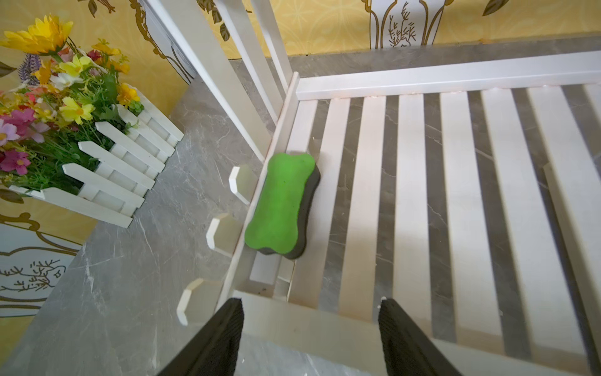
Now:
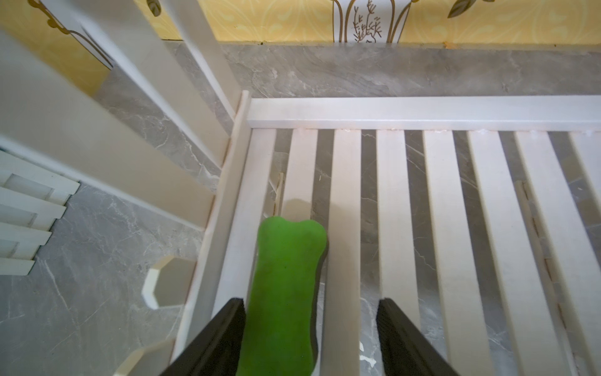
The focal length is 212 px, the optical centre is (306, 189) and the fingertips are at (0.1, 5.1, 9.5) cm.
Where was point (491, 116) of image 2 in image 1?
[502, 74]
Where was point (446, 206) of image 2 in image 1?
[457, 144]
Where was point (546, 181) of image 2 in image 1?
[555, 123]
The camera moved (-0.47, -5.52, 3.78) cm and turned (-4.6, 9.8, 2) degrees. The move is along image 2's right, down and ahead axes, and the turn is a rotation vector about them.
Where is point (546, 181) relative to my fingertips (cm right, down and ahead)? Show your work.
Match in image 1: (555, 123)
Lens distortion: small
Without the rotation = (555, 123) rotated by (4.6, -9.8, -2) degrees = (485, 109)
Disparity in y = 109 - 181 = -72 px
Pixels from centre = 109 - 189 = -80 px
Depth = (focal length * move down - pixels from centre * move ahead) / disparity = (212 * (-5.52) - (-80) * 3.78) / (-72) = (-1170.24 - (-302.4)) / (-72) = -867.84 / (-72) = 12.1 cm
Right of the camera = (x - centre x) * depth / focal length = (546 - 306) * 12.1 / 212 = 13.7 cm
Down from the camera = (y - centre y) * depth / focal length = (181 - 189) * 12.1 / 212 = -0.5 cm
Offset = (right, down, depth) - fingertips = (13.7, -0.5, 12.1) - (0.1, 5.1, 9.5) = (13.6, -5.6, 2.6) cm
Is that point where the fingertips would close? no
